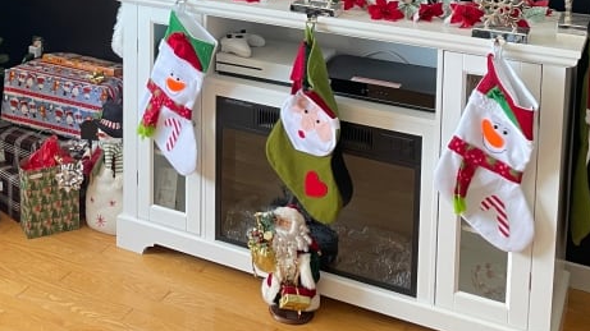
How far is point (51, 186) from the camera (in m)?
3.21
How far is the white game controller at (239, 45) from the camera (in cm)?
284.8
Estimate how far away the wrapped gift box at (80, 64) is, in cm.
357.6
